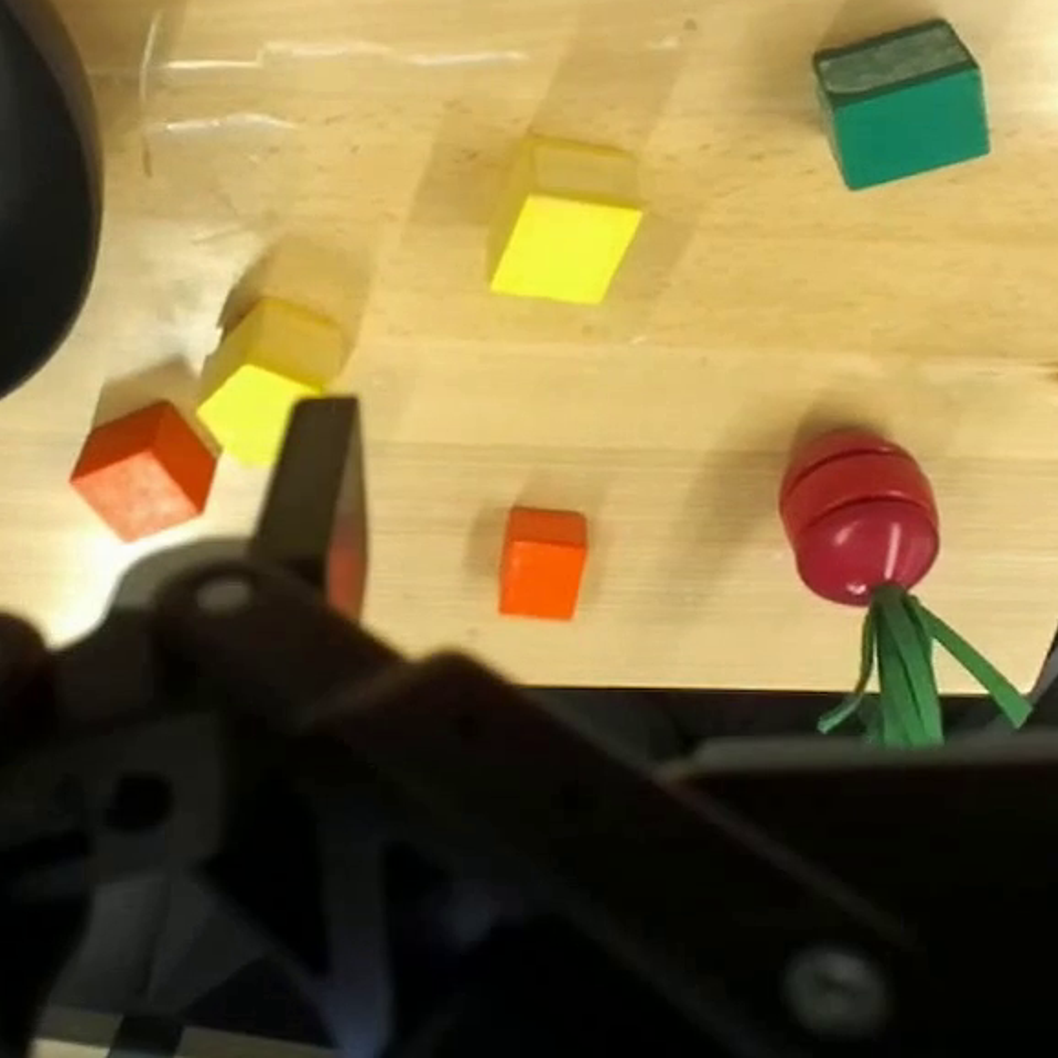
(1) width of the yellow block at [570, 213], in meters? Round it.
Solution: Approximately 0.04 meters
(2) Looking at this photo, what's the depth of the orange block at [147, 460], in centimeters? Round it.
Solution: Approximately 45 centimeters
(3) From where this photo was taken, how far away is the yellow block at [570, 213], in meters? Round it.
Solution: Approximately 0.40 meters
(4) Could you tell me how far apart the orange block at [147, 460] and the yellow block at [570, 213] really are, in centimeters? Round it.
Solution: Approximately 17 centimeters
